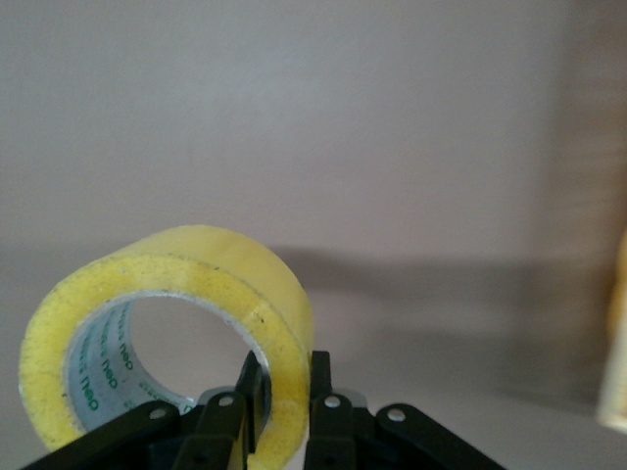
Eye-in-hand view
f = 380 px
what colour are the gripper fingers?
Black
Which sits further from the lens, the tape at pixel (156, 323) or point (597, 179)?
The tape at pixel (156, 323).
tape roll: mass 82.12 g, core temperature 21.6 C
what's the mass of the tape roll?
The tape roll's mass is 82.12 g.
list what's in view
A roll of tape held by a black gripper, a plain greyish surface behind it, and a blurry brown area and a partial yellow and white object at the right edge.
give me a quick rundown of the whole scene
A black two-finger gripper at the bottom is holding a yellow roll of tape, with one finger inside the ring and the other outside. Behind it is a plain greyish surface with some soft shadows. The right side is blurry, with a brown area and part of a yellow and white object at the edge.
